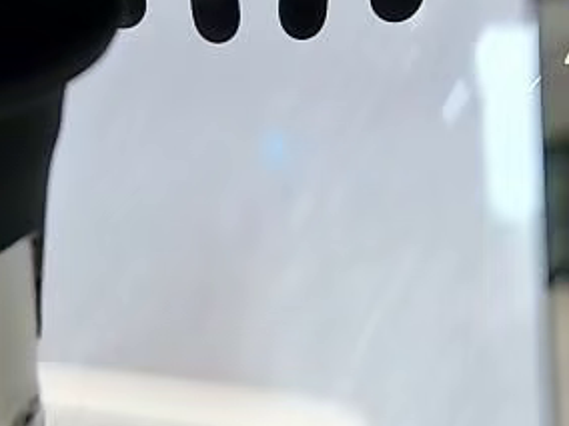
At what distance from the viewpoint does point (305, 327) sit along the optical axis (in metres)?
0.592

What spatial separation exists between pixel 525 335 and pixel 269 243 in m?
0.236

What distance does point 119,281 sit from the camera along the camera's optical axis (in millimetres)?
617

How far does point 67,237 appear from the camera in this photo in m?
0.627

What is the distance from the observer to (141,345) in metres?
0.613

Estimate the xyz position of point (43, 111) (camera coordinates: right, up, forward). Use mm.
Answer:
(-25, 10, 63)

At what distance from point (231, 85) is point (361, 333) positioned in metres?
0.264

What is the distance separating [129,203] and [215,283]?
0.385 feet

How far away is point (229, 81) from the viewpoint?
0.607 m

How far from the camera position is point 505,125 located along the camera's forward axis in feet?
1.882

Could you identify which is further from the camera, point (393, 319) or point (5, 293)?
point (393, 319)

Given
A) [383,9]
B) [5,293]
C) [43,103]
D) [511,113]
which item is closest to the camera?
[43,103]

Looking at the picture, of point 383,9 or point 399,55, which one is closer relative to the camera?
point 383,9

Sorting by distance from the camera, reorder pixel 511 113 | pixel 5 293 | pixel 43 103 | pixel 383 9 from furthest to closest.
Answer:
pixel 511 113 > pixel 383 9 > pixel 5 293 > pixel 43 103

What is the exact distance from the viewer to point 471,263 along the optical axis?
0.573 metres

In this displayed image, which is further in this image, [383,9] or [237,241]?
[237,241]

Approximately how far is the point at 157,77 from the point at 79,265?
0.668 feet

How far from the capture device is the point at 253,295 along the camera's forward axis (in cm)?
59.9

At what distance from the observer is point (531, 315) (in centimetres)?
56.6

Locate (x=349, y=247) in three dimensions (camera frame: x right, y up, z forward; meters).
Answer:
(0.058, -0.031, 0.587)

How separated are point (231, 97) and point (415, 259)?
23.0cm

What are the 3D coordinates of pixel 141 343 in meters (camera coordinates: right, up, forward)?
(-0.140, -0.125, 0.613)

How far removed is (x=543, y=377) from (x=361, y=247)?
18.6cm
